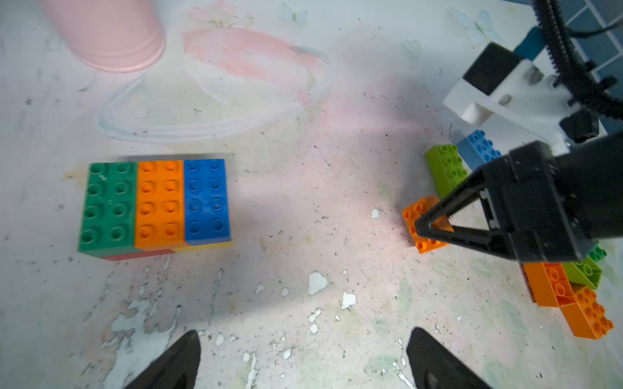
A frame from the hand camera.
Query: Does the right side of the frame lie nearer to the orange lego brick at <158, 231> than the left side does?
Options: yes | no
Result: no
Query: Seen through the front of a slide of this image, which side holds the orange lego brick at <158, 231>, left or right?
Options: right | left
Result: left
